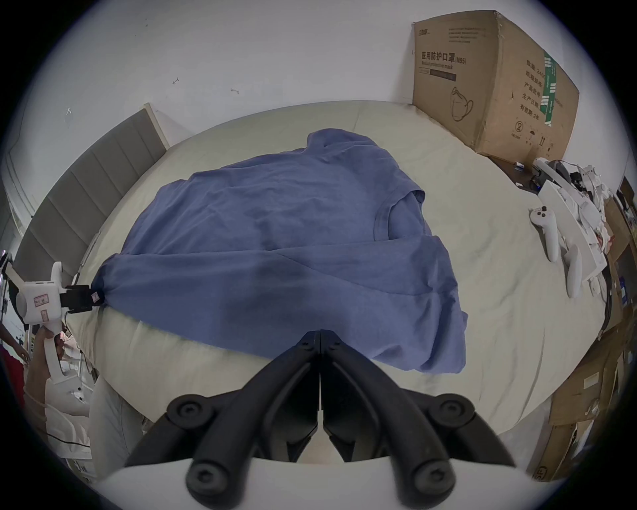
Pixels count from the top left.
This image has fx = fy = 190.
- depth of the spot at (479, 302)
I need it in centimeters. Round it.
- 16 centimeters
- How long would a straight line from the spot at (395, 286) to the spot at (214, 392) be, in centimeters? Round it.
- 23 centimeters
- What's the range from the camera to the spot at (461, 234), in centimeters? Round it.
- 22 centimeters
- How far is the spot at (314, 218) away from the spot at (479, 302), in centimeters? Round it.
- 24 centimeters
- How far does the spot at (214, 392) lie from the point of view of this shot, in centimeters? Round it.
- 15 centimeters
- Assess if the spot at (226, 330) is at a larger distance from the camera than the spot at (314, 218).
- no
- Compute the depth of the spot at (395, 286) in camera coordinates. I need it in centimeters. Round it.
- 18 centimeters
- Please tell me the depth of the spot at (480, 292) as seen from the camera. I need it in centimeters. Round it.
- 17 centimeters
